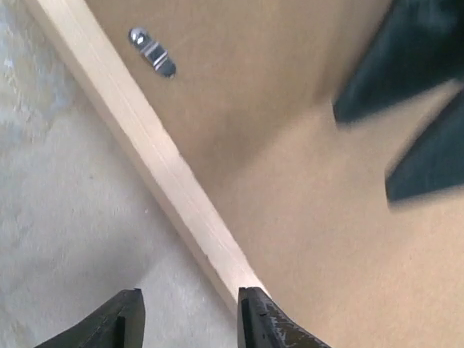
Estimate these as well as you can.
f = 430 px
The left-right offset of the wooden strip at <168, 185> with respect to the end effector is 1.0 centimetres left.
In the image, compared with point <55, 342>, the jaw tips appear higher.
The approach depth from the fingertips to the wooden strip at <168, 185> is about 4.2 centimetres.
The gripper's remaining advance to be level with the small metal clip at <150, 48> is 8.3 centimetres.
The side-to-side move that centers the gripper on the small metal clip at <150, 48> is 1.7 centimetres left.
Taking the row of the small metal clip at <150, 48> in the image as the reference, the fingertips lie below it.
